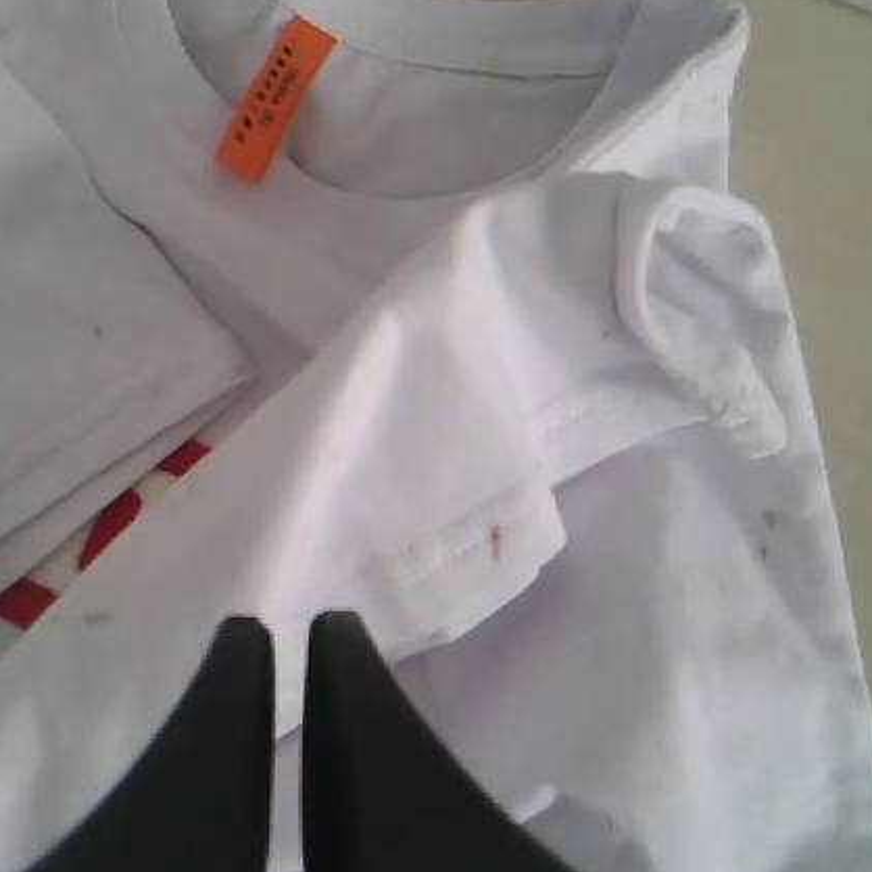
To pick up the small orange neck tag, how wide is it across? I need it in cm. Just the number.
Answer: 1.5
